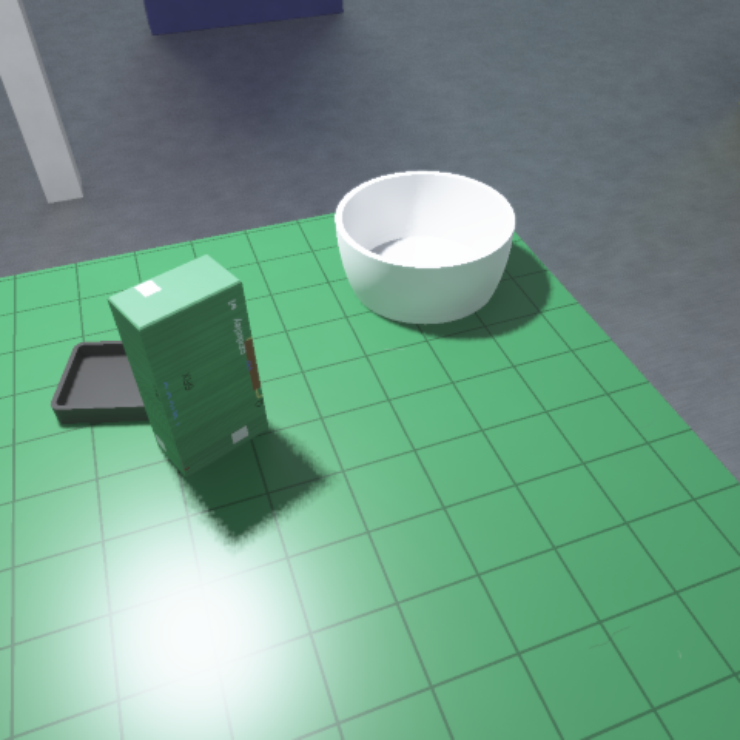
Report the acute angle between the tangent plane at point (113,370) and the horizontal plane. Around 0°
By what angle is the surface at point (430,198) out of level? Around 84°
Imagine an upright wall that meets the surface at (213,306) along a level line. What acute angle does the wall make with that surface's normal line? Around 89°
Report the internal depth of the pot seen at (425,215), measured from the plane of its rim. Around 0.044 m
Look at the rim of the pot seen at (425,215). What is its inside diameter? Around 0.102 m
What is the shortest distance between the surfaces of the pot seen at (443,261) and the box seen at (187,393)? Around 0.098 m
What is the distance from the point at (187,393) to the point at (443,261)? Around 0.219 m
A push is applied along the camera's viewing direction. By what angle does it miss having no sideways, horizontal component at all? Around 47°
